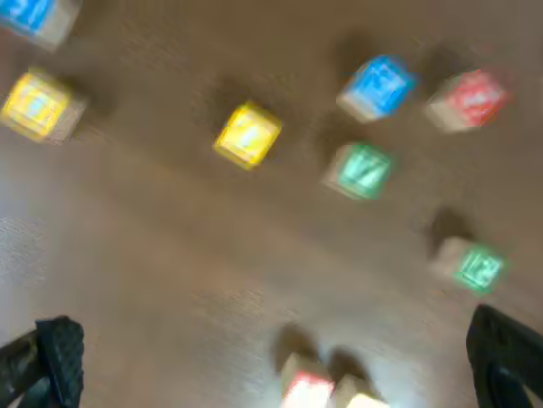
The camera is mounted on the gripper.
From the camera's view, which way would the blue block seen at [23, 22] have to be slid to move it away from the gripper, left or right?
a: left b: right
a: left
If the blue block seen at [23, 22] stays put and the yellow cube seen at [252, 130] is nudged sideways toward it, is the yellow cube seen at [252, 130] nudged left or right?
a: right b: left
b: left
